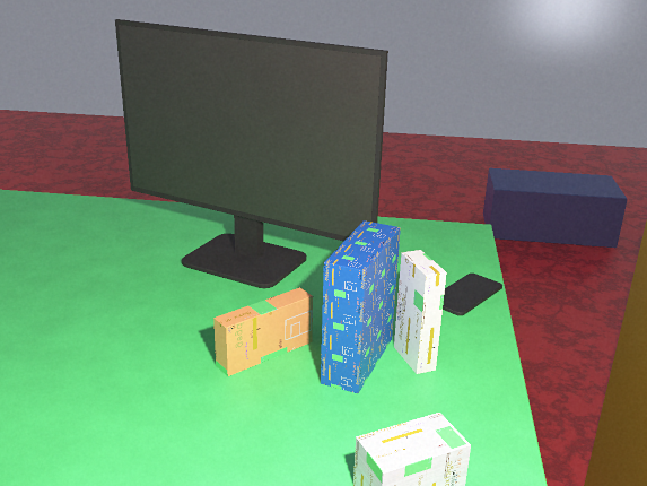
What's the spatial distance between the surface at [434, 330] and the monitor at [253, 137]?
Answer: 51.3 centimetres.
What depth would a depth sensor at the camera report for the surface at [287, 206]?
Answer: 138.7 centimetres.
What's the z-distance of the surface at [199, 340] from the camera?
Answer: 121.9 centimetres.
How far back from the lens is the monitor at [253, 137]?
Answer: 136.5 centimetres.
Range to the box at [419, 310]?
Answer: 110.8 centimetres.
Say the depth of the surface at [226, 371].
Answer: 112.7 centimetres.
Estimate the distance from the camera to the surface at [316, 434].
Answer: 101.1 centimetres.
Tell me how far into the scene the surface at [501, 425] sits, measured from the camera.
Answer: 103.9 centimetres.
